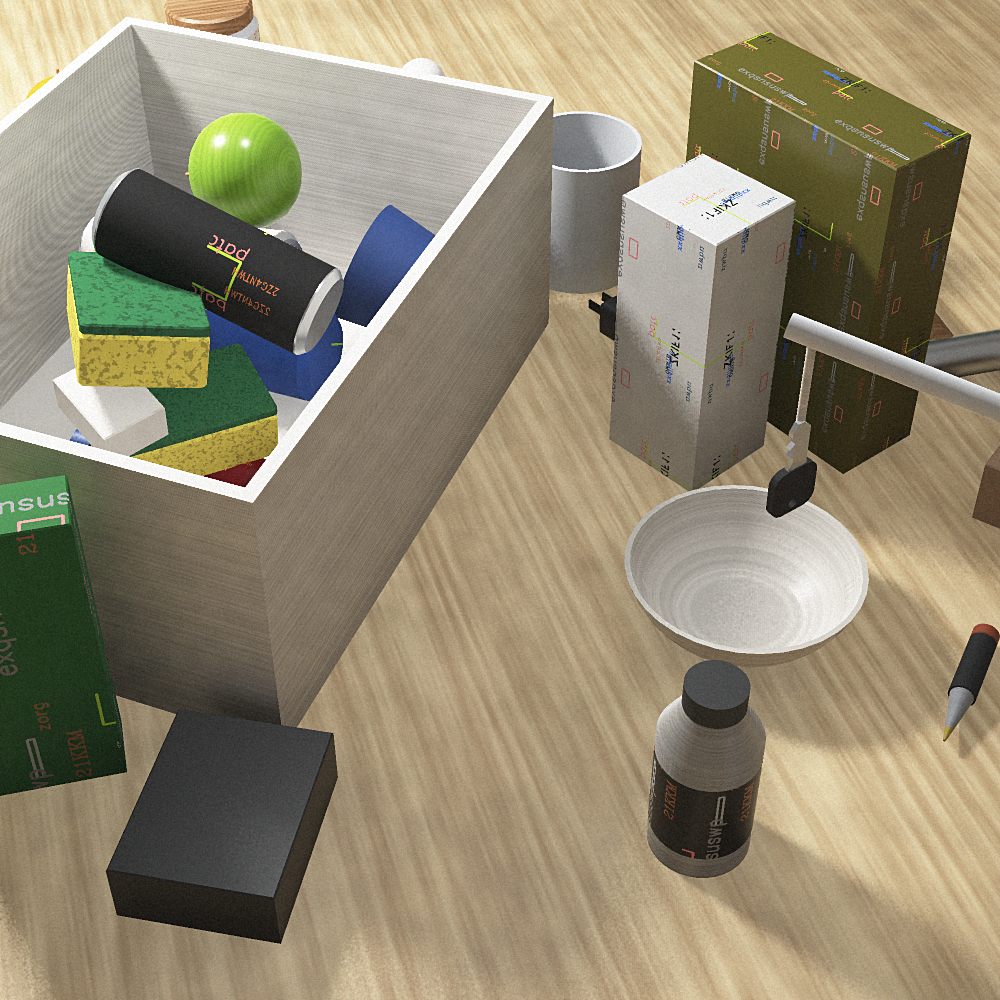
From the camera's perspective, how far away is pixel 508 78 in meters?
1.421

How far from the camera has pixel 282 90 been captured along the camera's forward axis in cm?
111.3

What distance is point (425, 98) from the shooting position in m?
1.076

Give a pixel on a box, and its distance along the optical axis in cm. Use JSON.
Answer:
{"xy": [845, 224], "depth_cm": 95.2}

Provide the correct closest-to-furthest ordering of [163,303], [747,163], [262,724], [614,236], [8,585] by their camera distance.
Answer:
[8,585] < [262,724] < [163,303] < [747,163] < [614,236]

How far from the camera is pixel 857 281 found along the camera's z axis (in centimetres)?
96.4

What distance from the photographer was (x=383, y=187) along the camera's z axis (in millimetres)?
1132

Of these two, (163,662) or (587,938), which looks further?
(163,662)

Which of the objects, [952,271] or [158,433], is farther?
[952,271]

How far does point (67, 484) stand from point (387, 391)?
190 millimetres

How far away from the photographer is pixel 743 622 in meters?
0.947

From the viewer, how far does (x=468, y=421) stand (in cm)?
104.7

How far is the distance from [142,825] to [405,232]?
42.0 centimetres

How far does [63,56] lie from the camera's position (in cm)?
145.0

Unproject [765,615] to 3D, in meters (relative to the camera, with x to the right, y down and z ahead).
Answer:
(0.147, 0.064, 0.951)

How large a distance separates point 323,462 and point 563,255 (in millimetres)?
385

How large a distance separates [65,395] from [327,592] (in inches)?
7.14

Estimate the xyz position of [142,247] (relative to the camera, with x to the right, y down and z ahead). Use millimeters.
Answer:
(-195, -137, 932)
